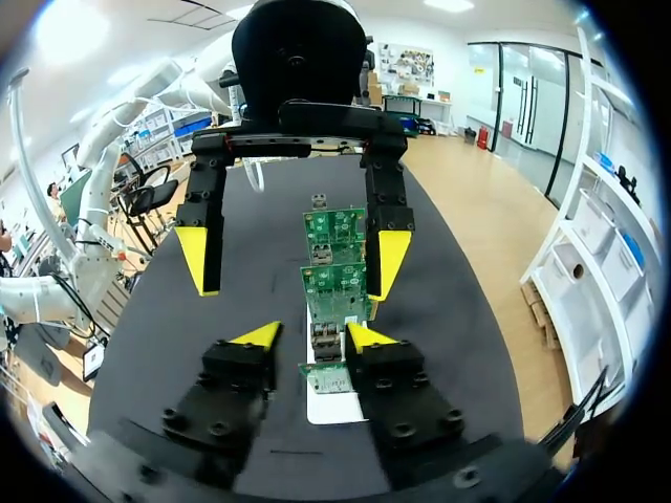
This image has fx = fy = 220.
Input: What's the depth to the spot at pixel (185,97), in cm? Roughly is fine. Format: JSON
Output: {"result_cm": 34}
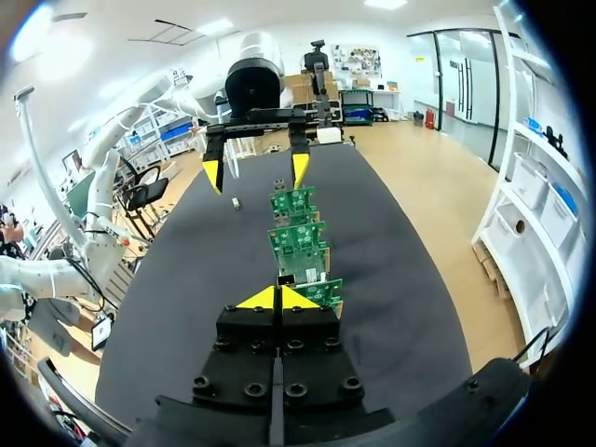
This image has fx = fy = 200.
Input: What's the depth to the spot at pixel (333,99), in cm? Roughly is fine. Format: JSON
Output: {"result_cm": 304}
